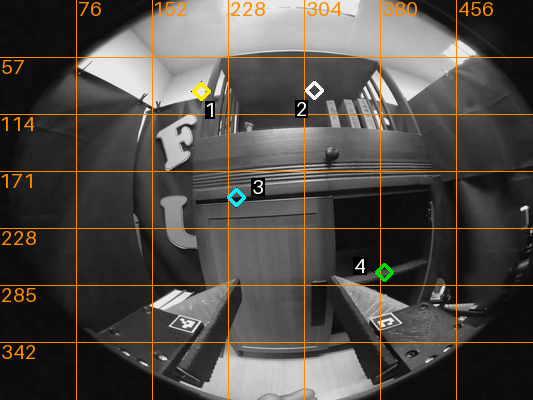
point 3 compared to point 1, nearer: Point 3
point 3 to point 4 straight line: 370 millimeters
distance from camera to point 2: 595 millimeters
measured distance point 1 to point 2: 1040 millimeters
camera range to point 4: 302 millimeters
